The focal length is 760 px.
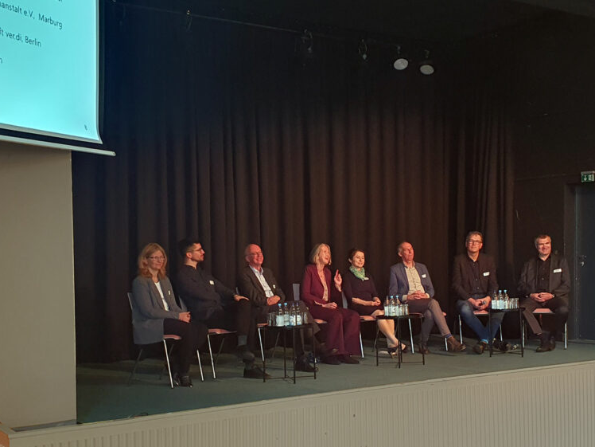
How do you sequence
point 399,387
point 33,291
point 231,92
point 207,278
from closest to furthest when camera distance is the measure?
point 33,291 → point 399,387 → point 207,278 → point 231,92

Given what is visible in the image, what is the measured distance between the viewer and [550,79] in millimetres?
8228

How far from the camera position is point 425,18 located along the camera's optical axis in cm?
797

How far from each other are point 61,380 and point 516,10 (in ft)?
19.7

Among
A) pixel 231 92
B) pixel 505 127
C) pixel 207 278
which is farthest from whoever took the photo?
pixel 505 127

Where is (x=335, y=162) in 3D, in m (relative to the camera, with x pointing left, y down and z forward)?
(-0.39, -0.63, 7.93)

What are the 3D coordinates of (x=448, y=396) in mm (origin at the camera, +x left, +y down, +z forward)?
(-1013, 1162, 5184)

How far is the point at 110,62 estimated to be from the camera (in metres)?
6.50

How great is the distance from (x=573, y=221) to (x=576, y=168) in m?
0.56

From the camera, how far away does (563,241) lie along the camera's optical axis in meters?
8.02

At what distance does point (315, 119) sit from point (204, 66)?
136 cm

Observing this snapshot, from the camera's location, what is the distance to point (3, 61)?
11.3ft

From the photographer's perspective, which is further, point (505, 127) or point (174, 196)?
point (505, 127)

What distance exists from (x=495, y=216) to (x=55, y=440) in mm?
6073

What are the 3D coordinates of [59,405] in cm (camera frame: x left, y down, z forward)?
(128, 98, 404)

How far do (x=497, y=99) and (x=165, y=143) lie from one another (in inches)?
156

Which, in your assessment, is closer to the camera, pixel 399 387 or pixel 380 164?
pixel 399 387

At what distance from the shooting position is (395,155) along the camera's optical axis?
28.0 ft

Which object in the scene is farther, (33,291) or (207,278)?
(207,278)

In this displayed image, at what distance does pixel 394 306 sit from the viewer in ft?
20.3

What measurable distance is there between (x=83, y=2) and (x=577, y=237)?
5.90 metres

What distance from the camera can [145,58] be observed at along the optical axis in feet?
22.0

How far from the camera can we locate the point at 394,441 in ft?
16.1
